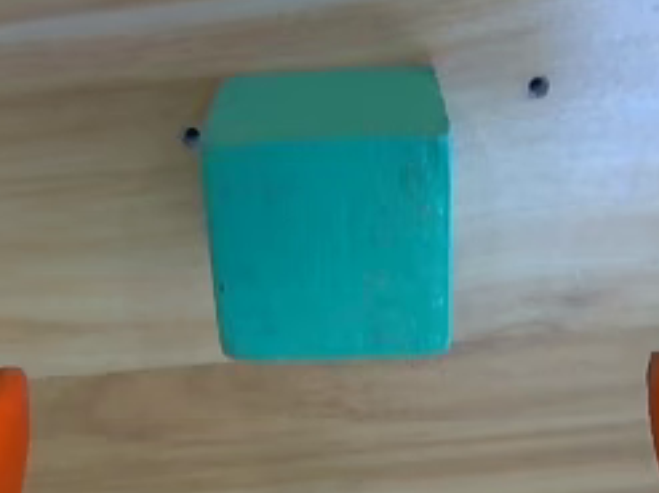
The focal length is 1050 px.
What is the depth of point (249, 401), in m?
0.239
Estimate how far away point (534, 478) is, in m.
0.244
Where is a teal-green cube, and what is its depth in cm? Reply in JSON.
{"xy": [332, 214], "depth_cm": 16.9}
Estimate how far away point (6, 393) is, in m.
0.129
